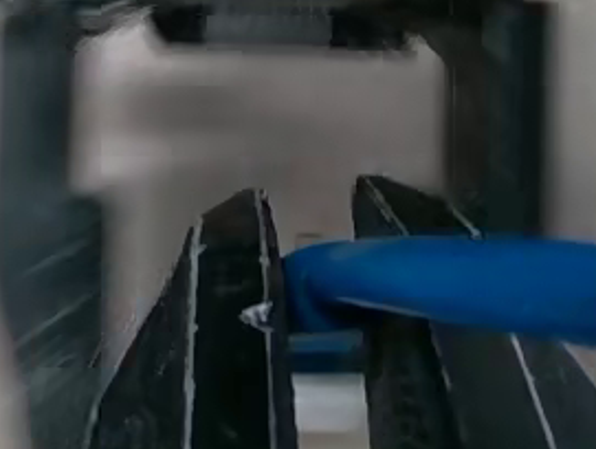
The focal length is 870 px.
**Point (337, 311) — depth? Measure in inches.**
3.2 in.

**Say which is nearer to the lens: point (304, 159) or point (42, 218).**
Point (42, 218).

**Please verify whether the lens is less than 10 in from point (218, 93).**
Yes.

